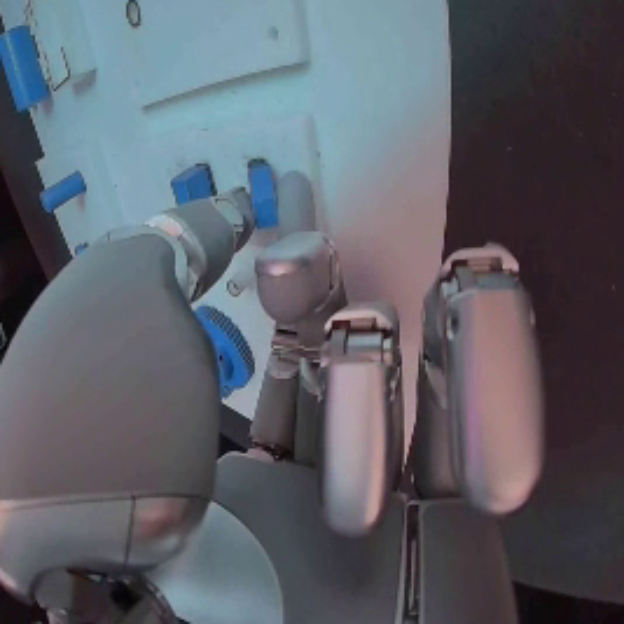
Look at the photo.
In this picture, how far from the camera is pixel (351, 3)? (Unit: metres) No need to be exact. 0.09 m, roughly.
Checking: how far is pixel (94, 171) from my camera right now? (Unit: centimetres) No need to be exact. 19 cm or so.
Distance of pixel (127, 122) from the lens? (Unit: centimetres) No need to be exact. Maybe 16 cm.
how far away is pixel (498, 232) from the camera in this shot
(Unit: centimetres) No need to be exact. 11 cm or so.
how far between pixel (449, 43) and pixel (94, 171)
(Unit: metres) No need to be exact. I get 0.24 m.
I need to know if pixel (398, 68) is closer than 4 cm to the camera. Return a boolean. false
